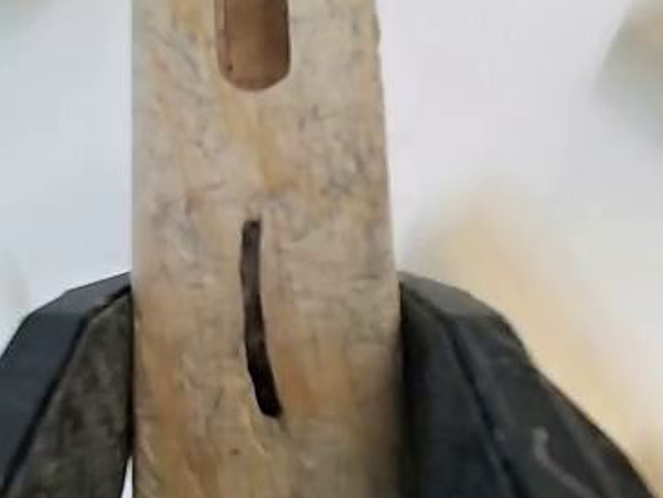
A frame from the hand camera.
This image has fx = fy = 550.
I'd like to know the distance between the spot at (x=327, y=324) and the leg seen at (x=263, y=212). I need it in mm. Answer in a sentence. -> Between the spot at (x=327, y=324) and the leg seen at (x=263, y=212), the distance is 18 millimeters.
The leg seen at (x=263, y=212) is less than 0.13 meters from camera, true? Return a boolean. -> true
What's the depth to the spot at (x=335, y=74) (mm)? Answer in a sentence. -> Relative to the camera, the spot at (x=335, y=74) sits at a depth of 84 millimeters.
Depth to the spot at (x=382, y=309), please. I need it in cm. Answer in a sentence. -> Relative to the camera, the spot at (x=382, y=309) sits at a depth of 8.1 centimeters.
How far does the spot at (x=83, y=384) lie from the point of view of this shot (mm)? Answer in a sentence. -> Relative to the camera, the spot at (x=83, y=384) sits at a depth of 64 millimeters.
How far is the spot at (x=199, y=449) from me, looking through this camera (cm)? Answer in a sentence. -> The spot at (x=199, y=449) has a depth from the camera of 7.7 centimeters.
